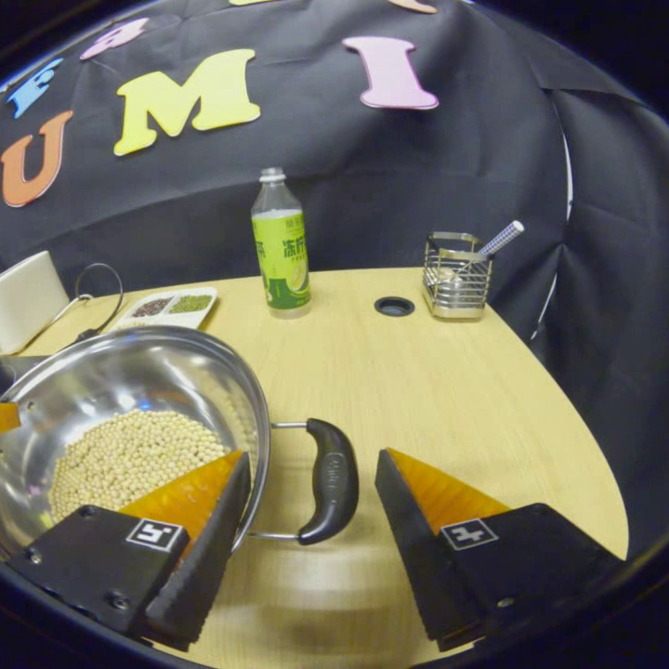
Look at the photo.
<question>Check whether the width of the bottle is under 0.1m. Reply YES or NO.</question>
<answer>YES</answer>
<question>Which is farther out, the bottle or the pot?</question>
<answer>bottle</answer>
<question>The tabletop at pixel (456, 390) is how far from the camera in meters? Number only.</question>
<answer>0.25</answer>
